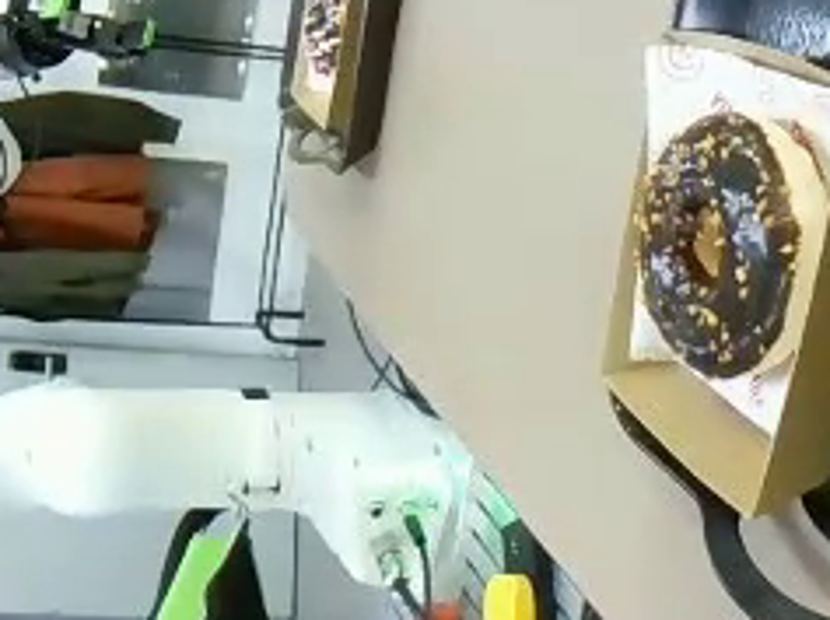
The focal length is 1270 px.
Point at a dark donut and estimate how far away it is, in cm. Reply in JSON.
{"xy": [712, 201], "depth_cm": 43.7}
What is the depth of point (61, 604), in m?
4.52
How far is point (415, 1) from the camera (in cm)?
91.4
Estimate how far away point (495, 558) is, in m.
1.04
